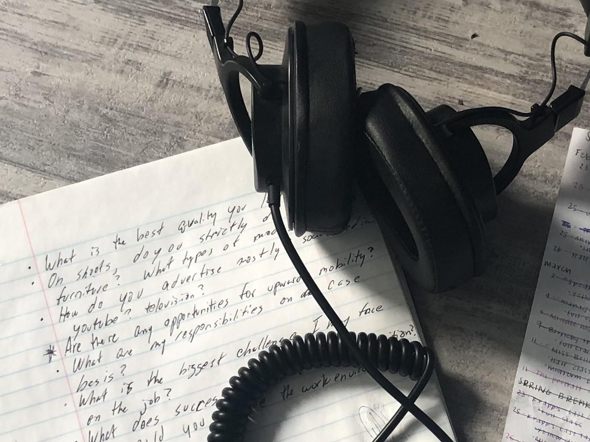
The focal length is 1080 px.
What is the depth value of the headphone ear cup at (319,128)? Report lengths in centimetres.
The headphone ear cup at (319,128) sits about 48.9 cm away.

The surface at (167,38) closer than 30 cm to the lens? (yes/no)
No.

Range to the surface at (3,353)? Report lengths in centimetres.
Its depth is about 60.0 cm.

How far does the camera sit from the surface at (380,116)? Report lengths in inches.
I'd say 19.9 in.

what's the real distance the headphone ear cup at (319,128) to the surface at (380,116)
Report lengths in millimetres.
It's about 33 mm.

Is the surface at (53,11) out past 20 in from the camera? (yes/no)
Yes.

